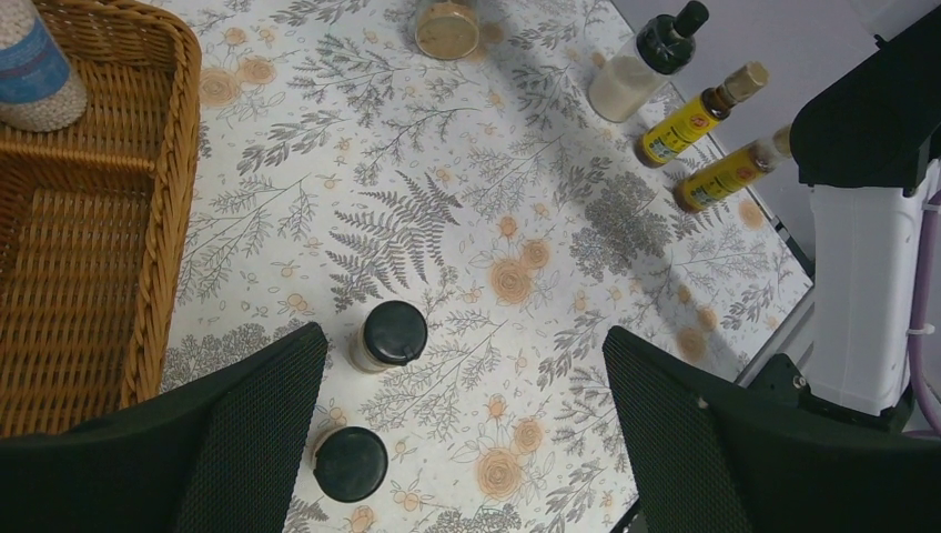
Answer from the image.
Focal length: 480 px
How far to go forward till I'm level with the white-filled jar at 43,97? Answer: 21.0 cm
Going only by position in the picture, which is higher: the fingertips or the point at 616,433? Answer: The fingertips
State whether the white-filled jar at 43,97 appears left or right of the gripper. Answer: Left
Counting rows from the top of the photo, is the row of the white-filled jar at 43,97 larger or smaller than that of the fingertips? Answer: Smaller
